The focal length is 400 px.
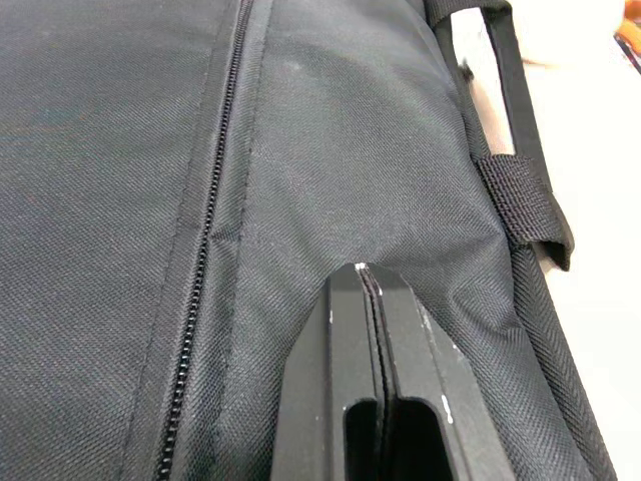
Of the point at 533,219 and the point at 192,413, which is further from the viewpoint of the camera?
the point at 533,219

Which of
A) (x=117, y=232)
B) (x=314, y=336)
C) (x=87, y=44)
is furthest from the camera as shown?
(x=87, y=44)

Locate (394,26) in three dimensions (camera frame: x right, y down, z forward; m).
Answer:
(0.030, -0.088, 0.162)

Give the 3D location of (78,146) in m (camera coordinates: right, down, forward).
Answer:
(-0.072, -0.027, 0.115)

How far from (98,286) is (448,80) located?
0.140 meters

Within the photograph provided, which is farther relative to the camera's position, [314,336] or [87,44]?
[87,44]

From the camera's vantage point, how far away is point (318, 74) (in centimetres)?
13.6

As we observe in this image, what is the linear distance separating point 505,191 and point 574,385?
0.197ft

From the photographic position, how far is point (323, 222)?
0.353 ft

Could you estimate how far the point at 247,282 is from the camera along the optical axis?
0.303ft

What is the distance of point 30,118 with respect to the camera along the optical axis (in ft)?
0.393

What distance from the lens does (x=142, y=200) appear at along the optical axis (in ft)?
0.338

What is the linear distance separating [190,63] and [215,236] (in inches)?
2.97

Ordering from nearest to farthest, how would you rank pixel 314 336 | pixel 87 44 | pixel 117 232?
pixel 314 336 < pixel 117 232 < pixel 87 44

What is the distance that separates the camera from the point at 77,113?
0.403 ft

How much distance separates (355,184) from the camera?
0.377ft

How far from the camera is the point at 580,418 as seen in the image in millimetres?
87

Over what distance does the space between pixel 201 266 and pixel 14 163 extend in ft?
0.219

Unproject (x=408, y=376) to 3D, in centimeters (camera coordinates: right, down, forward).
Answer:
(1.4, 2.2, 6.2)

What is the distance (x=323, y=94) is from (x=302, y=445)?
0.109 metres

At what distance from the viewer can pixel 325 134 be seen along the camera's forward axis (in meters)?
0.122

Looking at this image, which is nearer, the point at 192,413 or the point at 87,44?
the point at 192,413

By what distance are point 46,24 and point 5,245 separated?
0.334 feet
